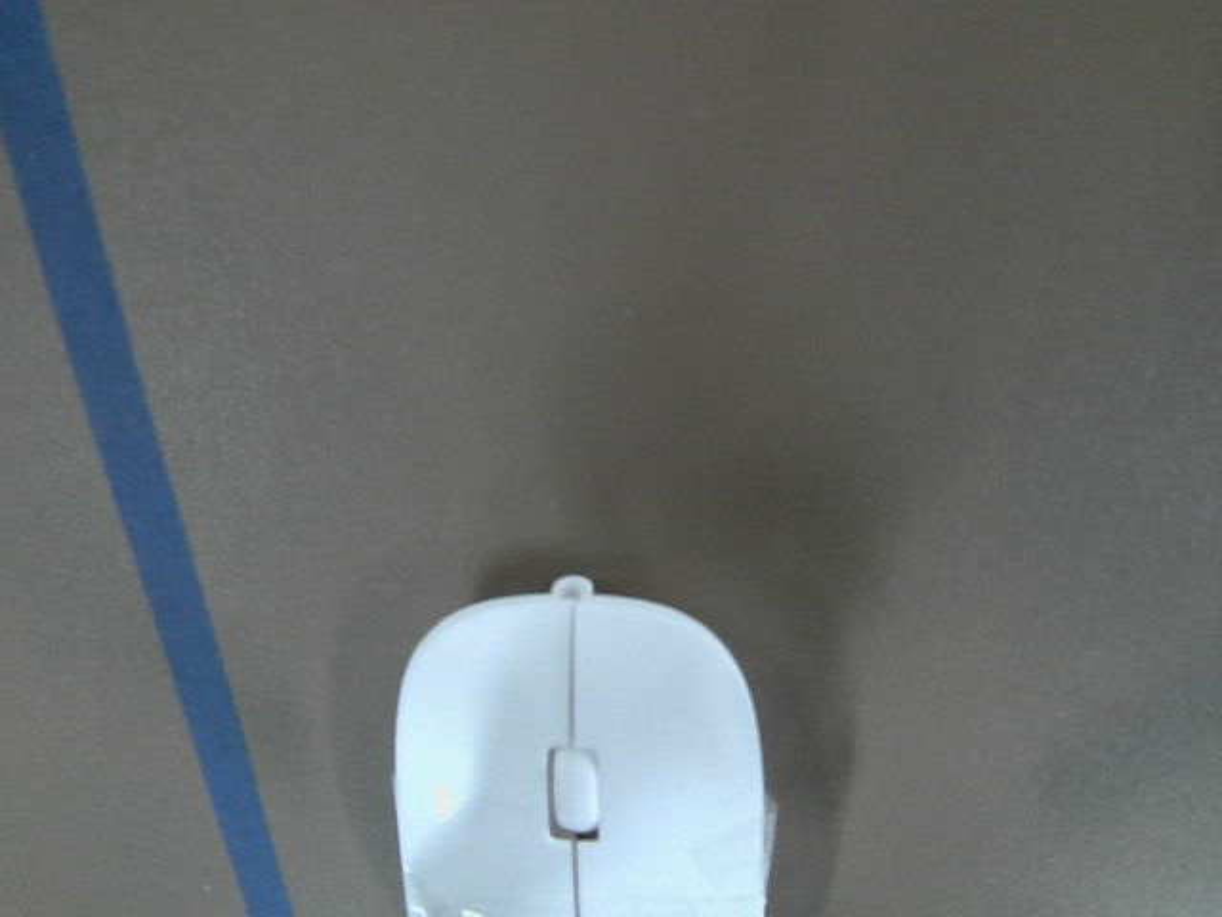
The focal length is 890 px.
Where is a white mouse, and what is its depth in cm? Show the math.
Location: (579, 763)
Edge pixels: (396, 746), (758, 746)
Size in pixels = 758 − 396 = 362 px
Real size ≈ 5.5 cm
Distance = focal length × real size ÷ size in pixels = 890 × 5.5 ÷ 362 = 13.5 cm
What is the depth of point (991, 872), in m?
0.171
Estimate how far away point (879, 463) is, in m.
0.131
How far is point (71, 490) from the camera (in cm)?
14.7
